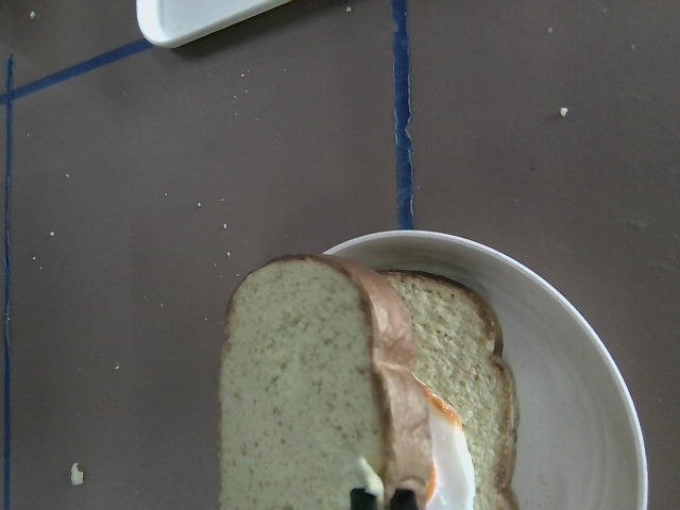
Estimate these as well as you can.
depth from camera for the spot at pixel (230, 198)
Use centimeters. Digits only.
32.9

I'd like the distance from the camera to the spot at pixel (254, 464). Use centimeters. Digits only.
16.0

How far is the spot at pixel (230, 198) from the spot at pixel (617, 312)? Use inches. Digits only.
9.3

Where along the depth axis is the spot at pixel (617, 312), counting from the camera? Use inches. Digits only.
8.6

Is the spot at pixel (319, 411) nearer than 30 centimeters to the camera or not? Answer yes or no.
yes

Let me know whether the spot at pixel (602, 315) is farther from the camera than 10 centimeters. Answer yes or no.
yes

